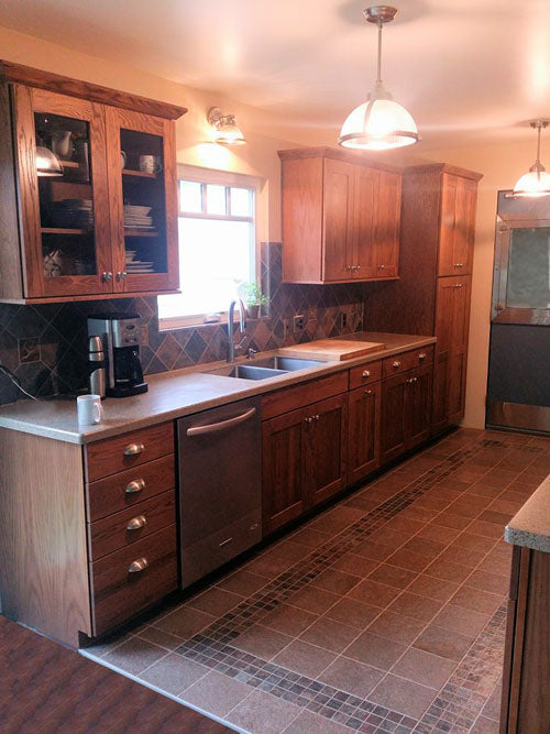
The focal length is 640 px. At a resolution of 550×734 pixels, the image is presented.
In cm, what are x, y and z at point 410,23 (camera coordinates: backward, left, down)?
(-257, -54, -137)

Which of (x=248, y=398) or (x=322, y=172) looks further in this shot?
(x=322, y=172)

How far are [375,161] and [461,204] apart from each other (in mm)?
993

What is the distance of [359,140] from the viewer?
2.66 meters

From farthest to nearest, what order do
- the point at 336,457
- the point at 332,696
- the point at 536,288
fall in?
the point at 536,288
the point at 336,457
the point at 332,696

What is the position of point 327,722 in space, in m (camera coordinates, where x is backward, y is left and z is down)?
(-2.13, -0.17, 1.18)

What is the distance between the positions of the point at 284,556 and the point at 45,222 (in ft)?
6.45

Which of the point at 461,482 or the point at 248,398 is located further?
the point at 461,482

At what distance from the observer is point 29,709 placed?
2234 millimetres

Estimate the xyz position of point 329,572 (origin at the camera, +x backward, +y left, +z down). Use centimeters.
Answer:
(-312, -26, 100)

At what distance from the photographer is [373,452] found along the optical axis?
4.34 meters

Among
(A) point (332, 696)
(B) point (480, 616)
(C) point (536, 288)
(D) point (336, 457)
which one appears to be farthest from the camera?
(C) point (536, 288)

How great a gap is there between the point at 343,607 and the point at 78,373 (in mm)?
1615

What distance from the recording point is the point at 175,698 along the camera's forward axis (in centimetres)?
225

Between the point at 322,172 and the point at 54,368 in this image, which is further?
the point at 322,172

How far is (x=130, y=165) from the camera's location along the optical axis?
9.50 feet

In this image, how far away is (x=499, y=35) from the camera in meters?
2.72

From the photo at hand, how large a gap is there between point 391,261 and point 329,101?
151cm

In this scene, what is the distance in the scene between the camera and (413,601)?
9.43ft

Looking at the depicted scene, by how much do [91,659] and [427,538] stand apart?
187cm

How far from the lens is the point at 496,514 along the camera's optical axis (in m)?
3.85

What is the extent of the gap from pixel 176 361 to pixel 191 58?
1.55m

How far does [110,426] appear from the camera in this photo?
2.40m
